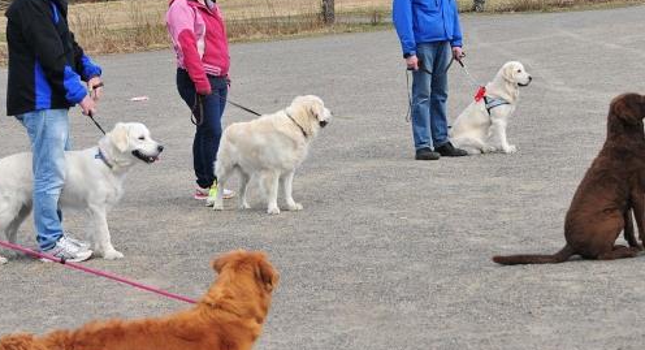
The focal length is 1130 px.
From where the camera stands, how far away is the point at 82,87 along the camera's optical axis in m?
8.27

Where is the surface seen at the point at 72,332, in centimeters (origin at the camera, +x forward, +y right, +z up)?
(431, -94, -59)

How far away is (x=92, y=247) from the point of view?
8.81 metres

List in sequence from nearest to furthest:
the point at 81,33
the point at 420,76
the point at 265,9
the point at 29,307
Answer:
the point at 29,307
the point at 420,76
the point at 81,33
the point at 265,9

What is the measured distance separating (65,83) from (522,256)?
11.3 ft

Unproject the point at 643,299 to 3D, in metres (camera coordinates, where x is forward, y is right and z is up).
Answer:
(6.56, 1.89, -0.74)

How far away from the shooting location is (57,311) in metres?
7.17

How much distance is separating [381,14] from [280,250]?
1215 inches

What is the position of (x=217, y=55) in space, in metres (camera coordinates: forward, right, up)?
(10.52, -0.96, 1.10)

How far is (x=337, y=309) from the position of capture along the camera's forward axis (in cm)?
687

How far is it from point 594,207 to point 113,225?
435cm

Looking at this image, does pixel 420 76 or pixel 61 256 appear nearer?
pixel 61 256

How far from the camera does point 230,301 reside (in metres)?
4.52

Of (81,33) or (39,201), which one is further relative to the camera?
(81,33)

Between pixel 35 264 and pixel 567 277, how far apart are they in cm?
400

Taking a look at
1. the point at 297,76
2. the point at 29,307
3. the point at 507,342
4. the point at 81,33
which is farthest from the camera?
the point at 81,33

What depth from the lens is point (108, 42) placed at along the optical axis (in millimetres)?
30087

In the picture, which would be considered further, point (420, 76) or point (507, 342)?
point (420, 76)

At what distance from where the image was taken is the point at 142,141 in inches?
342

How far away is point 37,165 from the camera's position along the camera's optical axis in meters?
8.44

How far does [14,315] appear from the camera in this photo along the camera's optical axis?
7164mm

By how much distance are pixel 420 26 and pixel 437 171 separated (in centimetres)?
172

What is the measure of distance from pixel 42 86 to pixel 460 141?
563cm
